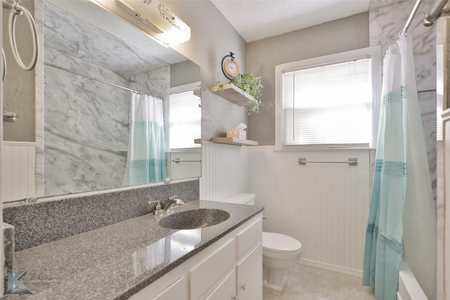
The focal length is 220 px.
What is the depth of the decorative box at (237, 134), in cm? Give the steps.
Endpoints: (226, 132), (246, 134)
Real size ≈ 19.2 cm
Size in pixels = √((246 - 226)² + (134 - 132)²) = 20 px
Distance from the camera = focal length × real size / size in pixels = 220 × 19.2 / 20 = 211.2 cm
